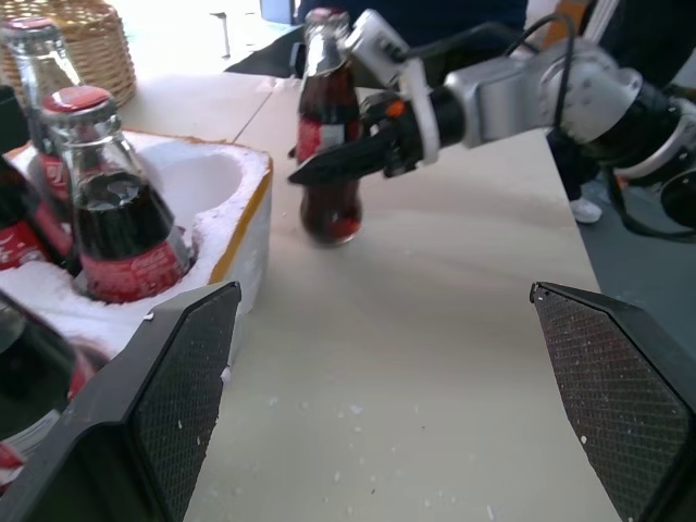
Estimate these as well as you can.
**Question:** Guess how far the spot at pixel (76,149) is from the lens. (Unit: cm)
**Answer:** 18.3 cm from the camera.

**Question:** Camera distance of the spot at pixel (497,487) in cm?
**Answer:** The spot at pixel (497,487) sits about 24.7 cm away.

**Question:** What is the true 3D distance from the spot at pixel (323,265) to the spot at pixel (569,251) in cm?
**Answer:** Looks like 23.3 cm.

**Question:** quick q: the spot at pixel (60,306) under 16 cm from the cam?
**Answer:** No.

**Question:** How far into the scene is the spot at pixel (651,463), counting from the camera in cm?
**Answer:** It's roughly 6.3 cm from the lens.

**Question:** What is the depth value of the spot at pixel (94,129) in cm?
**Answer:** The camera is 18.2 cm from the spot at pixel (94,129).

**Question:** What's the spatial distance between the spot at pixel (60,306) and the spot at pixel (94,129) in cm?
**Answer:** About 8.9 cm, straight-line.

